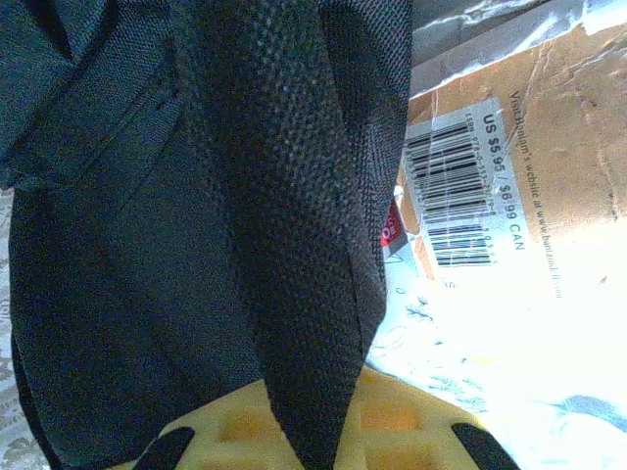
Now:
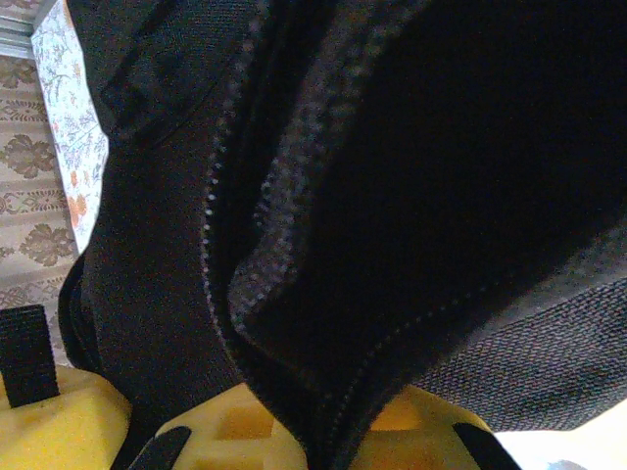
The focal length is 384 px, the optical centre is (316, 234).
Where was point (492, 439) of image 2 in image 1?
on the gripper
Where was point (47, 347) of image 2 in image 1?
moved
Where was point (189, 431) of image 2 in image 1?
on the gripper
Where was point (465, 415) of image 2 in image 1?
on the gripper
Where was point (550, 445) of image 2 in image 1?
[548, 379]
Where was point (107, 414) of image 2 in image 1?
out of view
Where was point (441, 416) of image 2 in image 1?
on the gripper
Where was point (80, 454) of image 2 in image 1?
out of view
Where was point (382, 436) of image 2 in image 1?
on the gripper
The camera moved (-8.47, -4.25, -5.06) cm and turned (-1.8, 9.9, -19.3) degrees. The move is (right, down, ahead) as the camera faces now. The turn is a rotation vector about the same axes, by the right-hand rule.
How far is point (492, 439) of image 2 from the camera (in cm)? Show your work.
Match in image 1: it moves with the camera, so can't triangulate
Depth: about 5.8 cm
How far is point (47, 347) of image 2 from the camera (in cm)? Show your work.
Match in image 1: it moved, so can't triangulate
Depth: about 9.3 cm
